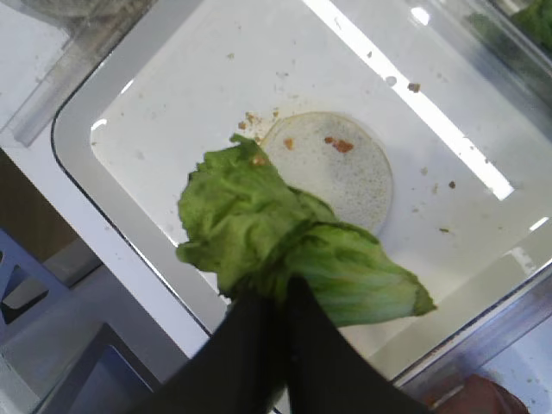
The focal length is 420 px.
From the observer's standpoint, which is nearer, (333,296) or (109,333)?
(333,296)

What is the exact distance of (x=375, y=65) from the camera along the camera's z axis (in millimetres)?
248

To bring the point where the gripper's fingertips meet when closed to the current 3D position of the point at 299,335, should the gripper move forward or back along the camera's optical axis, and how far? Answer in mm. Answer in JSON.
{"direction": "back", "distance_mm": 34}

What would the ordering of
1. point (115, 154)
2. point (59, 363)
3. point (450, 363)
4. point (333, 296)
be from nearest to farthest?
point (333, 296)
point (450, 363)
point (115, 154)
point (59, 363)

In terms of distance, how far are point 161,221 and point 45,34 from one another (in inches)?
5.80

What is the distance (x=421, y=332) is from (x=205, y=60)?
0.214m

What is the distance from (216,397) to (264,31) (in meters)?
0.233

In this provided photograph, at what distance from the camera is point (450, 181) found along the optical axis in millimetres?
246

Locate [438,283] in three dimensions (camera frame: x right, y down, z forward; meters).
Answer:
(0.096, 0.053, 0.253)

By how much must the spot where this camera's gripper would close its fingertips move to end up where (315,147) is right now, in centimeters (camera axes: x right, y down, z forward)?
(2.2, -6.1, 12.8)

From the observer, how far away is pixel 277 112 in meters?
0.261

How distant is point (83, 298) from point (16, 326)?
0.081m

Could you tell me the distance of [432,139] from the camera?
0.806 feet

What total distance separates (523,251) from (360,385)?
0.215m

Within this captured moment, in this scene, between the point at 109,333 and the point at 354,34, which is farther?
the point at 109,333

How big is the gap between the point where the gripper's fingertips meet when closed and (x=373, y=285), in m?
0.028

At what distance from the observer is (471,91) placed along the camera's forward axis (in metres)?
0.240

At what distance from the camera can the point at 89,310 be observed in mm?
559

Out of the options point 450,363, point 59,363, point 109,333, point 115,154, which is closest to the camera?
point 450,363

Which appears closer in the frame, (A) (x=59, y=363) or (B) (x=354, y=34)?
(B) (x=354, y=34)

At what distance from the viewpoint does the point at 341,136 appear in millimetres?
243

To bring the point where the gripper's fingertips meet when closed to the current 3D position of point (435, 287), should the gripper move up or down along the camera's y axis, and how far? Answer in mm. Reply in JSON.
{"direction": "down", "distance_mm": 23}

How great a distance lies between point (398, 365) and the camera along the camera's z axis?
25.7cm

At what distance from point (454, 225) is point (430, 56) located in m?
0.099

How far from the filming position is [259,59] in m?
0.260

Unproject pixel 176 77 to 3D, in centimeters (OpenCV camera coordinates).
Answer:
(-6.6, -7.5, 27.2)

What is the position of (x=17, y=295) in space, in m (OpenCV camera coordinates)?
(-0.325, 0.126, 0.529)
